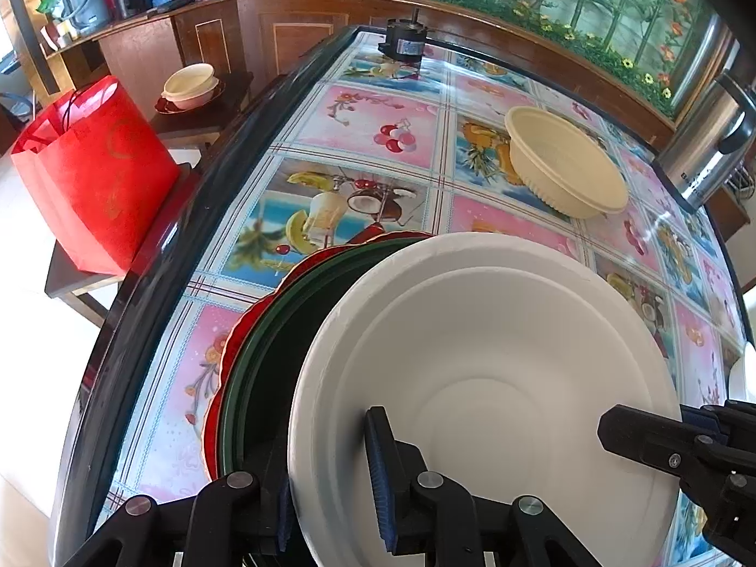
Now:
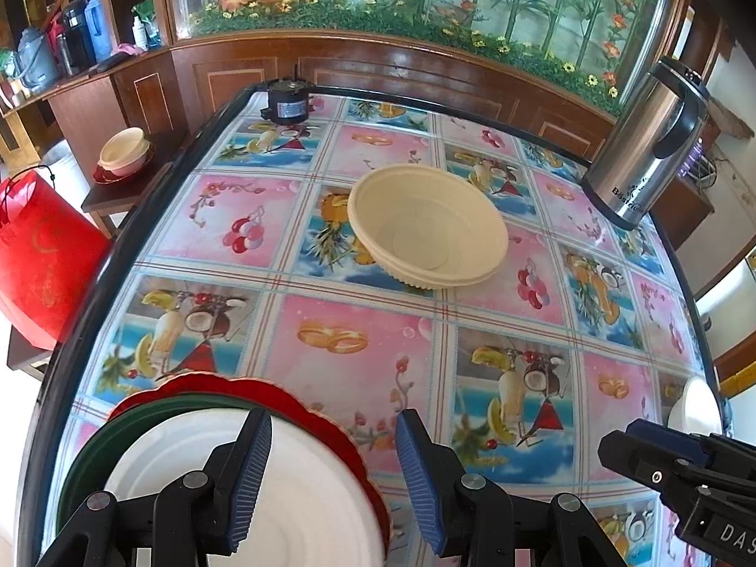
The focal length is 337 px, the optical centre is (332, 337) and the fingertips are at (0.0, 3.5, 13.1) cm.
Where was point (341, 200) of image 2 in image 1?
[479, 130]
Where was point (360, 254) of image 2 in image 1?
[508, 176]
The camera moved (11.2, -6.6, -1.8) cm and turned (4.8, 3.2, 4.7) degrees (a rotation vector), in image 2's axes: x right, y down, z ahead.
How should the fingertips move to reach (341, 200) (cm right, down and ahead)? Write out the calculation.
In image 1: (479, 130)
Lens distortion: too large to triangulate
Estimated depth ≈ 32.7 cm
Right of the camera ≈ 1.0 cm
Down from the camera ≈ -14.1 cm
Offset = (right, down, depth) − fingertips = (1.0, -14.1, 32.7) − (0.0, 3.5, 13.1) = (1.0, -17.6, 19.6) cm
Between the fingers? no
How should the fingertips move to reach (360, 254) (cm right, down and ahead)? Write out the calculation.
In image 1: (508, 176)
Lens distortion: too large to triangulate
Estimated depth ≈ 29.6 cm
Right of the camera = (x − centre x) × depth / focal length = (360 − 332) × 29.6 / 337 = 2.5 cm
Down from the camera = (y − centre y) × depth / focal length = (254 − 337) × 29.6 / 337 = -7.3 cm
Offset = (right, down, depth) − fingertips = (2.5, -7.3, 29.6) − (0.0, 3.5, 13.1) = (2.5, -10.8, 16.5) cm
Between the fingers? no
